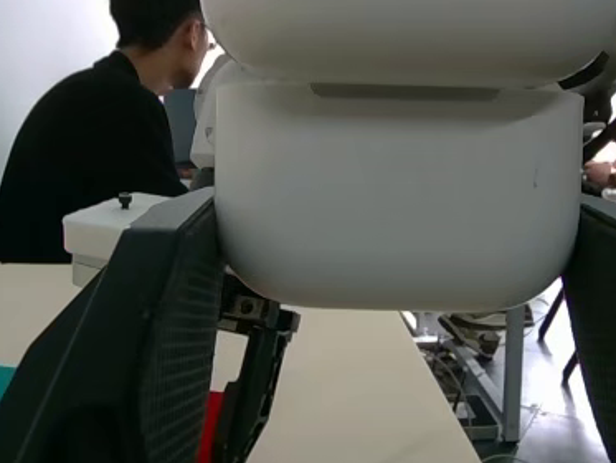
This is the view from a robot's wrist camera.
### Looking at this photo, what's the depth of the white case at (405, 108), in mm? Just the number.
85

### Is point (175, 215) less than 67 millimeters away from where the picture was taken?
Nope.

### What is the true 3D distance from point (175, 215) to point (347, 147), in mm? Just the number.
24

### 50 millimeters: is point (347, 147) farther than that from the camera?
Yep.

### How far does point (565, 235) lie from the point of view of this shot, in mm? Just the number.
87

